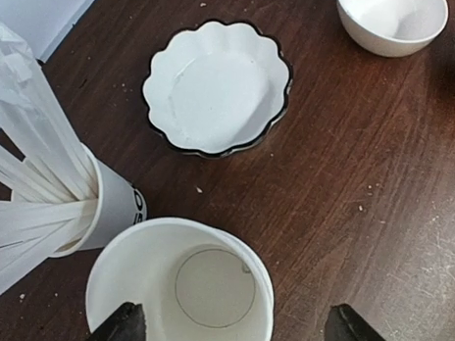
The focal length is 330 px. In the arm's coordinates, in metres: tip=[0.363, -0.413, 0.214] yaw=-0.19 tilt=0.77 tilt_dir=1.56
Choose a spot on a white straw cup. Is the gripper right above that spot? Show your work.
White straw cup: at (122, 208)
Spot straight below the gripper: (271, 281)
Offset right in the image ≈ -0.112 m
Offset up in the image ≈ 0.057 m
Image right, in the arm's axes = (cos(yaw), sin(yaw)) = (cos(-0.19), sin(-0.19)) = (0.982, -0.189)
Image up, in the arm's axes = (-sin(yaw), cos(yaw)) = (0.189, 0.982)
Move = offset right * image right + offset up * image up = -0.112 * (0.982, -0.189) + 0.057 * (0.189, 0.982) = (-0.099, 0.077) m
Goal = tip + move = (0.363, -0.413) + (-0.099, 0.077) = (0.264, -0.336) m
Length of the move = sqrt((-0.099)^2 + 0.077^2) = 0.125 m
Lined up (within 0.02 m)? 0.125 >= 0.02, so no
